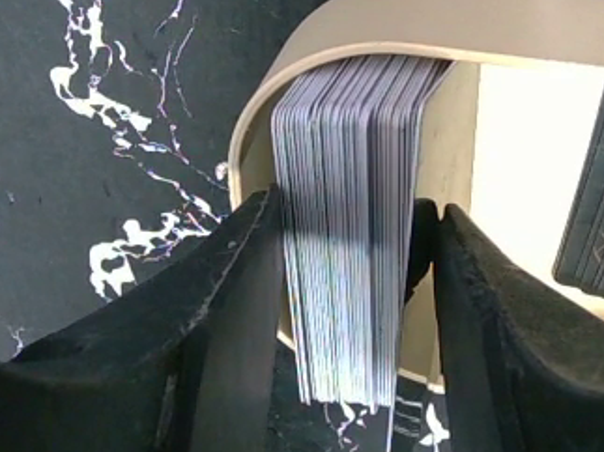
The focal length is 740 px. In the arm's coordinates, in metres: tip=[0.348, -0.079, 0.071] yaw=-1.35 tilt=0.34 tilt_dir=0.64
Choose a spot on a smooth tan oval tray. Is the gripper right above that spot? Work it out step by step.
Smooth tan oval tray: at (545, 34)
Going straight down, the gripper lands at: (359, 211)
Gap right in the image ~ 0.034 m
Gap up in the image ~ 0.032 m
Image right, in the arm's axes = (cos(yaw), sin(yaw)) = (cos(-1.35), sin(-1.35)) = (0.219, -0.976)
Image up, in the arm's axes = (-sin(yaw), cos(yaw)) = (0.976, 0.219)
Move = gap right * image right + gap up * image up = 0.034 * (0.219, -0.976) + 0.032 * (0.976, 0.219) = (0.039, -0.026) m
New position = tip + move = (0.348, -0.079) + (0.039, -0.026) = (0.387, -0.105) m
Length of the move = sqrt(0.039**2 + (-0.026)**2) = 0.047 m
Lined up (within 0.02 m)? 0.047 >= 0.02, so no
